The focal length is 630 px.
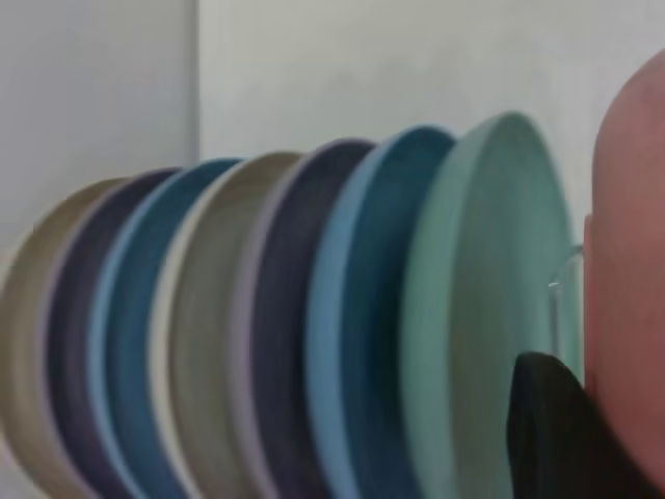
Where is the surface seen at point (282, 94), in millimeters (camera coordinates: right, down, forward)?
(-45, -128, 502)

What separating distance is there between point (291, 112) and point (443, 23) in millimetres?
135

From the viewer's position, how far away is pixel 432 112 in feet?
1.416

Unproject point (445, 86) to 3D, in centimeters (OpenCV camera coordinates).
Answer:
(7.0, -11.4, 42.7)

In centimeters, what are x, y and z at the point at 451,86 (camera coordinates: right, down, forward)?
(7.4, -11.3, 42.4)

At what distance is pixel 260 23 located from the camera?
1.684ft

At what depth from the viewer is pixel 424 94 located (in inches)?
17.10

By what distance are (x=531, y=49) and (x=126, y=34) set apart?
0.339 m

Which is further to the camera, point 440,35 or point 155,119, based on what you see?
point 155,119

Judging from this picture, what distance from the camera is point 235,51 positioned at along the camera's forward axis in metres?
0.534

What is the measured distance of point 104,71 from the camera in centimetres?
53.0

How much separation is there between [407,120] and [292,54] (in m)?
0.116

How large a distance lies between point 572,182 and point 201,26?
353 millimetres

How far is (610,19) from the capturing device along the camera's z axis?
374 mm

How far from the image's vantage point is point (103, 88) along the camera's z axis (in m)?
0.529

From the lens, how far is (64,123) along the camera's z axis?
1.651 feet

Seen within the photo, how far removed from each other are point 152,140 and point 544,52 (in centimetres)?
34.6

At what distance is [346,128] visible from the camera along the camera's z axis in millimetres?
469

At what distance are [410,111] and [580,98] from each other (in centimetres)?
11.0
